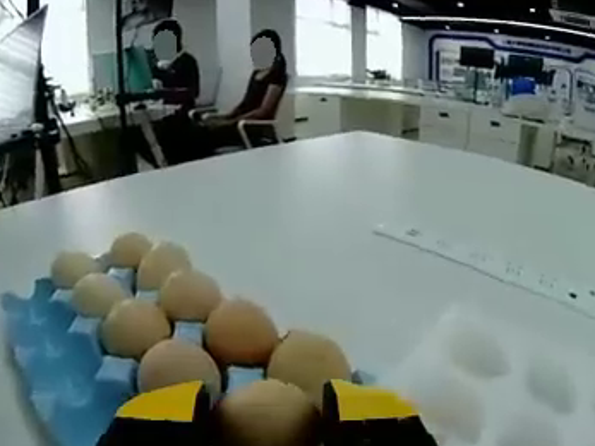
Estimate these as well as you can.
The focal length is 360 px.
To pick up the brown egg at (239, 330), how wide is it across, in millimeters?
I'd put it at 39 millimeters.
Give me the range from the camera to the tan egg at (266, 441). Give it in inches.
Its depth is about 3.6 inches.
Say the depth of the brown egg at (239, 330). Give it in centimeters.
Roughly 18.6 centimeters from the viewpoint.
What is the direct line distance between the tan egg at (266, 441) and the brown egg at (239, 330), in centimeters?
Somewhere around 9.6 centimeters.
